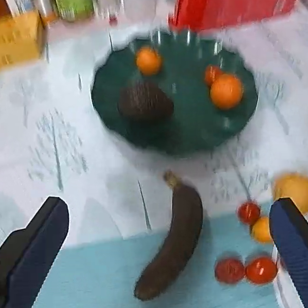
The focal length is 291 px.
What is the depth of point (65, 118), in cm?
40.2
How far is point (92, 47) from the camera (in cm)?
49.3
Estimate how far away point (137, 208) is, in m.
0.330
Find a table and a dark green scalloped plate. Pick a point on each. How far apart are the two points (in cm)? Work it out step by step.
Table: at (35, 130), depth ≈ 39.0 cm
Dark green scalloped plate: at (181, 135), depth ≈ 38.1 cm
Difference across the image ≈ 20.9 cm
Depth difference = 39.0 − 38.1 = 0.9 cm
Straight-line distance = √(difference across the image² + depth difference²) = √(20.9² + 0.9²) = 20.9 cm
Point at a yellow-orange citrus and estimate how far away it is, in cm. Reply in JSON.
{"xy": [295, 190], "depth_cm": 29.4}
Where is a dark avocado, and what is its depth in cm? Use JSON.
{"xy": [145, 100], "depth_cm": 35.5}
